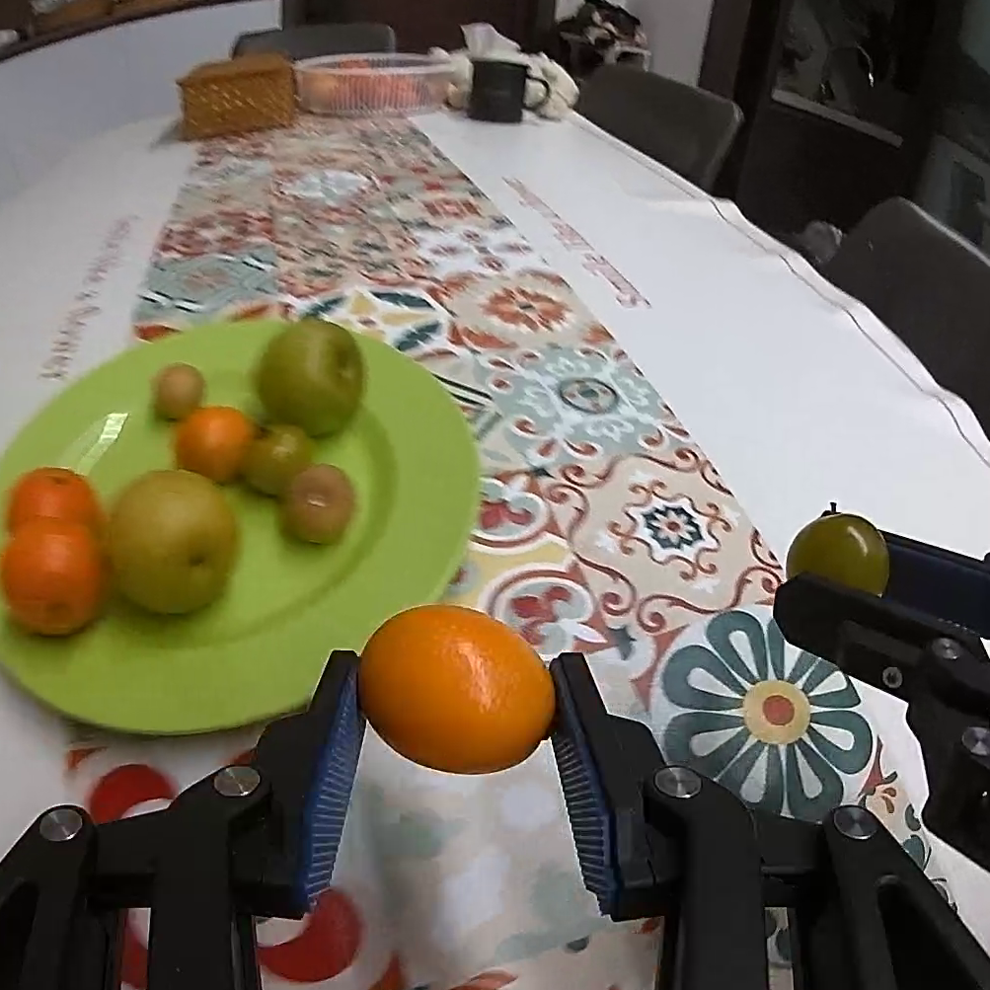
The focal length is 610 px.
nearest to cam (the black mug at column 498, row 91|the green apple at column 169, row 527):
The green apple
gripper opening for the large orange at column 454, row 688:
37 millimeters
